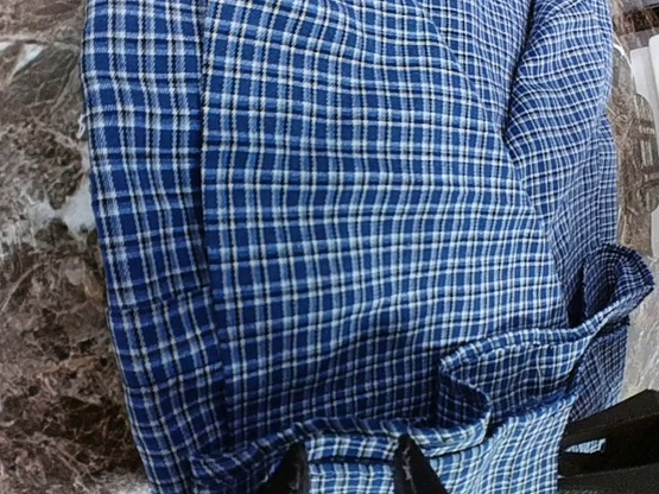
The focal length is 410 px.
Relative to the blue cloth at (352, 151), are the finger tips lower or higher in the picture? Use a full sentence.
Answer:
The finger tips are lower in the picture.
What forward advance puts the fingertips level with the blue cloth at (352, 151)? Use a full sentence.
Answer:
The axial distance from the jaws to the blue cloth is 1.9 inches.
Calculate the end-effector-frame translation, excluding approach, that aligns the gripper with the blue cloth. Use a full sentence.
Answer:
The in-plane displacement between the gripper axis and the blue cloth amounts to 0.0 inches to the left and 2.6 inches up.
